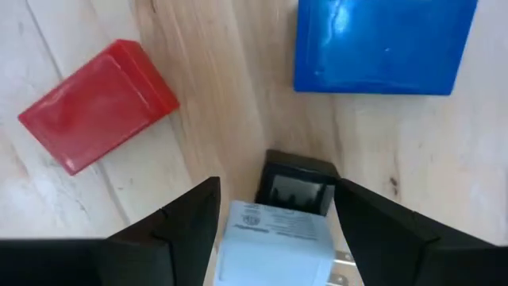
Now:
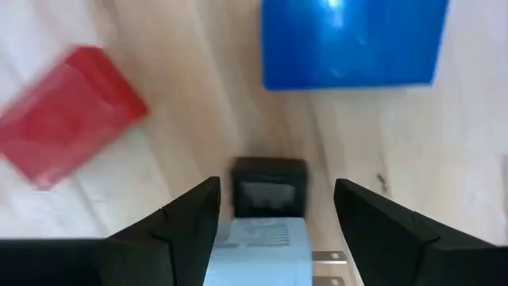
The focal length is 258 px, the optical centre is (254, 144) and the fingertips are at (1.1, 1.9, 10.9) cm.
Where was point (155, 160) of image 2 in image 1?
[180, 151]
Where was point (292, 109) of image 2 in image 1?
[317, 110]
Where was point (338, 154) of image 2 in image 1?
[355, 156]
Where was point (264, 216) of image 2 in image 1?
[289, 208]
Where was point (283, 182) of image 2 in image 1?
[306, 179]
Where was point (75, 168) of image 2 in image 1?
[101, 156]
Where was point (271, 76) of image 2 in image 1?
[301, 80]
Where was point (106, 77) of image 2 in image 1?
[144, 71]
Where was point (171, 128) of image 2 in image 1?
[199, 122]
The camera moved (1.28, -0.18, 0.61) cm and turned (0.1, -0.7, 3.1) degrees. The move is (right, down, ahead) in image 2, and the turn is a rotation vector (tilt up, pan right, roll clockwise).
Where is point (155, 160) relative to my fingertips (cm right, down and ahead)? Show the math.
Same point in image 1: (180, 151)
Lens distortion: small
With the camera's turn undone = (180, 151) rotated by (-0.1, 0.7, -3.1) degrees = (184, 155)
Disparity in x = 184 - 155 = 29 px
Pixels from centre = 184 - 254 = -70 px
Depth = (focal length * move right - pixels from centre * move ahead) / disparity = (258 * 1.28 - (-70) * 0.61) / 29 = (330.24 - (-42.7)) / 29 = 372.94 / 29 = 12.9 cm
Right of the camera = (x - centre x) * depth / focal length = (155 - 254) * 12.9 / 258 = -5.0 cm
Down from the camera = (y - centre y) * depth / focal length = (160 - 144) * 12.9 / 258 = 0.8 cm
Offset = (right, down, depth) - fingertips = (-5.0, 0.8, 12.9) - (1.1, 1.9, 10.9) = (-6.1, -1.1, 2.0) cm
Would the fingertips close on that exact spot? no
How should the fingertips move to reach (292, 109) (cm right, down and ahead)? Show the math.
Same point in image 1: (317, 110)
Lens distortion: small
With the camera's turn undone = (317, 110) rotated by (-0.1, 0.7, -3.1) degrees = (318, 107)
Disparity in x = 318 - 292 = 26 px
Pixels from centre = 318 - 254 = 64 px
Depth = (focal length * move right - pixels from centre * move ahead) / disparity = (258 * 1.28 - 64 * 0.61) / 26 = (330.24 - 39.04) / 26 = 291.2 / 26 = 11.2 cm
Right of the camera = (x - centre x) * depth / focal length = (292 - 254) * 11.2 / 258 = 1.6 cm
Down from the camera = (y - centre y) * depth / focal length = (109 - 144) * 11.2 / 258 = -1.5 cm
Offset = (right, down, depth) - fingertips = (1.6, -1.5, 11.2) - (1.1, 1.9, 10.9) = (0.5, -3.4, 0.3) cm
Would the fingertips close on that exact spot? no
